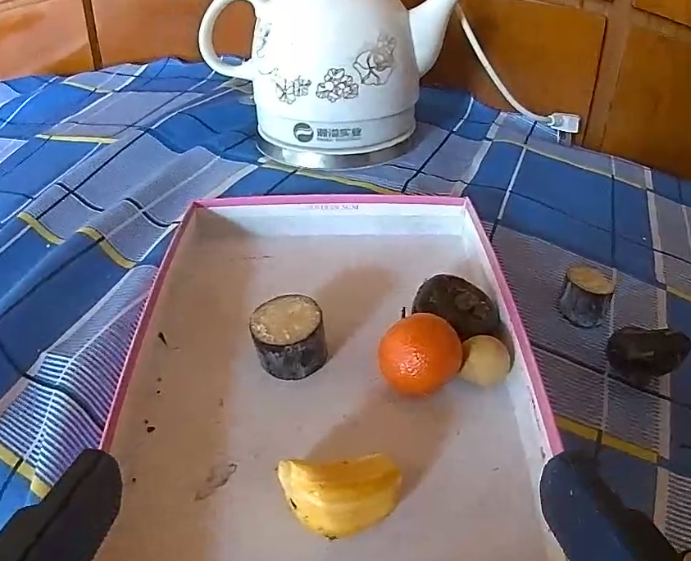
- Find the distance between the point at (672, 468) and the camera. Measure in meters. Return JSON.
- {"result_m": 0.209}
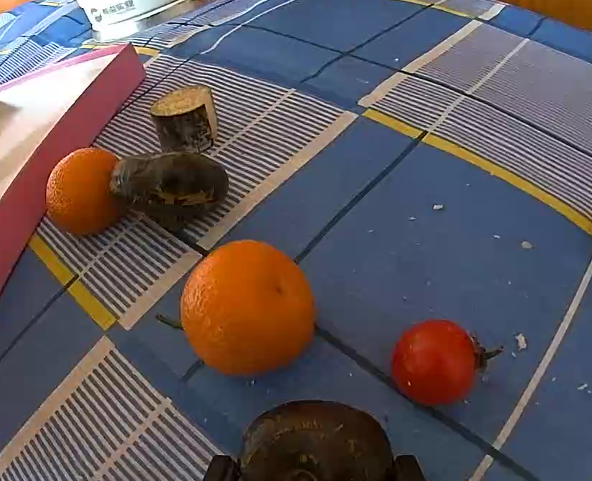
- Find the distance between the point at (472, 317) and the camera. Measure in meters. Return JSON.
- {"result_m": 0.142}
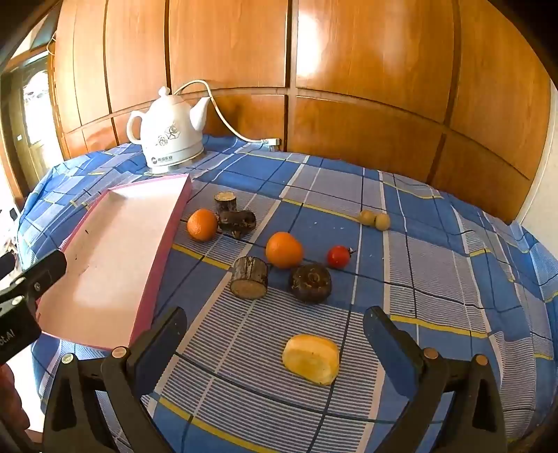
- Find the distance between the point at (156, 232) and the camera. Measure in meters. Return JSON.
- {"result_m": 0.268}
